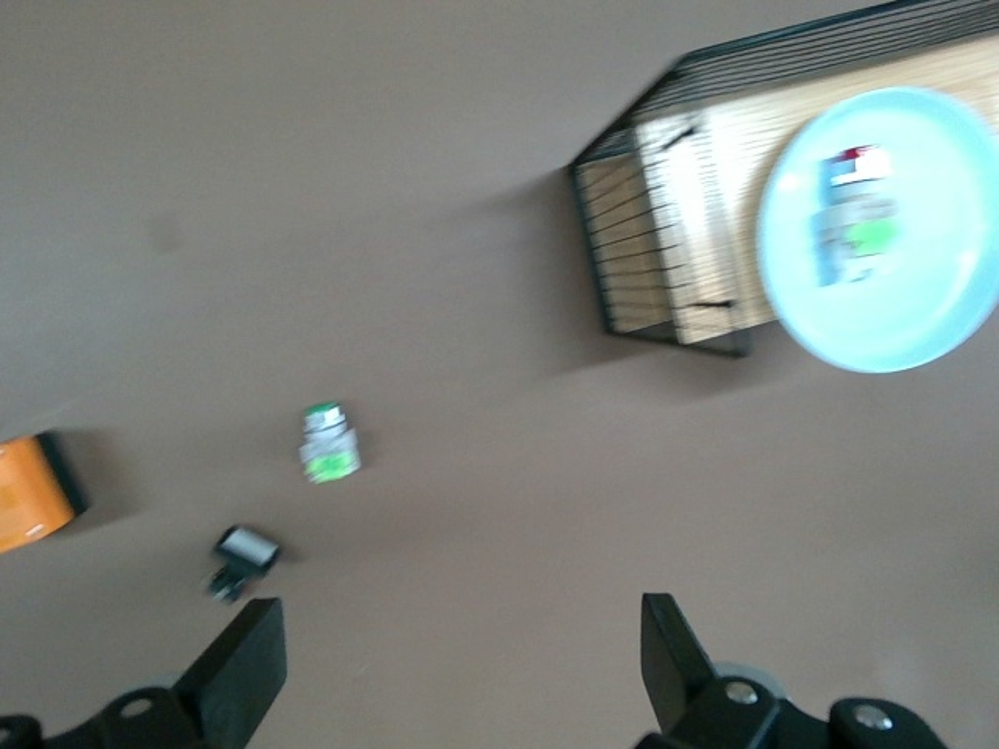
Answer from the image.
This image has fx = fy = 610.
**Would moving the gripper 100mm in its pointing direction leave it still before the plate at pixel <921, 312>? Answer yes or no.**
Yes.

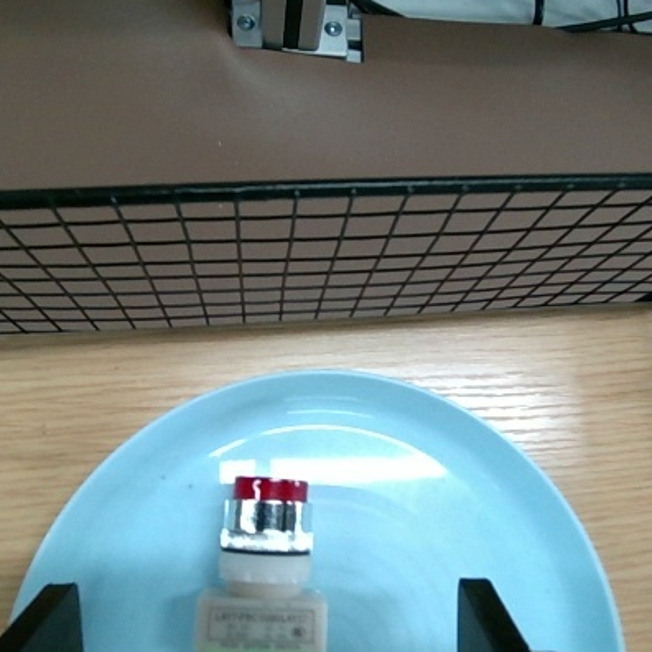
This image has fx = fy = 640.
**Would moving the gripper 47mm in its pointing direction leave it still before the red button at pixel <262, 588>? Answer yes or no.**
No.

